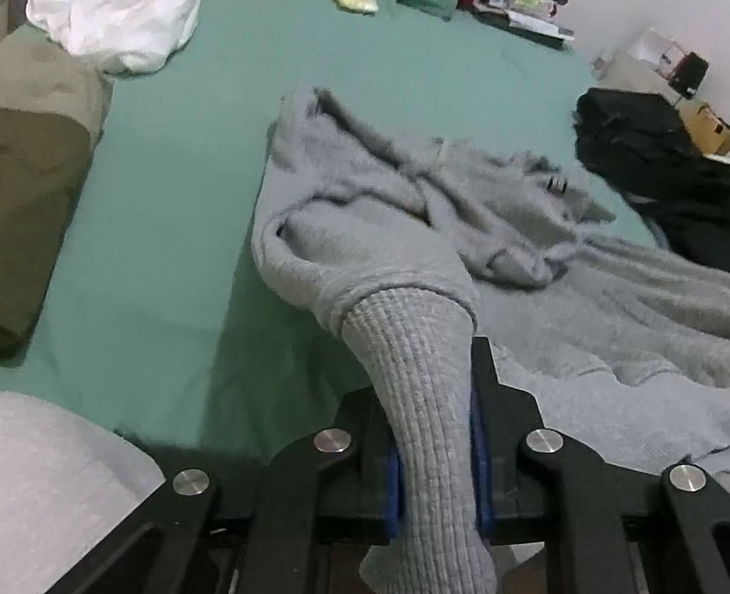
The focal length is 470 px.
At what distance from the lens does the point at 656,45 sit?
6.272 feet

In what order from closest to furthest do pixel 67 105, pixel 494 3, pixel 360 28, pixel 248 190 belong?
pixel 67 105
pixel 248 190
pixel 360 28
pixel 494 3

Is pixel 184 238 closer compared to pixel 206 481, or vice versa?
pixel 206 481

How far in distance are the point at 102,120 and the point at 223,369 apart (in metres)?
0.30

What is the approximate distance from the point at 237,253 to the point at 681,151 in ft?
2.84

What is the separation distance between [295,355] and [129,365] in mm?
138

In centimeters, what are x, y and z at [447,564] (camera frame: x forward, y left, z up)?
(7.1, -1.2, -4.7)

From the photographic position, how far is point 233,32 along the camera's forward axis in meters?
0.74

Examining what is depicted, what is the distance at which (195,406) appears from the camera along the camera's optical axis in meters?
0.33

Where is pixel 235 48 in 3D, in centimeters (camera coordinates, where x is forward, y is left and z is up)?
(70.0, 23.5, 41.0)

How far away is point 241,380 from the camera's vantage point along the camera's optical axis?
1.177 feet

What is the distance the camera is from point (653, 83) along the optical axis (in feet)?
6.12

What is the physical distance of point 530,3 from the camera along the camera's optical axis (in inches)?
52.07

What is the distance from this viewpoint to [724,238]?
0.62m

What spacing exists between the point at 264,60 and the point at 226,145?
0.26m

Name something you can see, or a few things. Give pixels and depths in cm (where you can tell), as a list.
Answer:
- bed (176, 202): 45.2 cm
- white cloth (123, 16): 57.9 cm
- bunched hood (502, 217)
- grey sweatshirt (631, 308)

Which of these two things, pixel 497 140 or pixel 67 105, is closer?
pixel 67 105

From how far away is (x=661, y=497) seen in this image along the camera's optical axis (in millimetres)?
62
